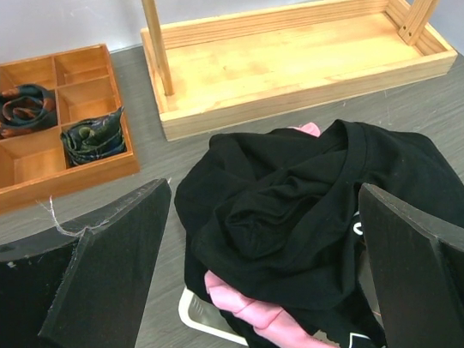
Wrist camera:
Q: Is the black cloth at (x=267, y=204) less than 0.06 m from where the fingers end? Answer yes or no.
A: no
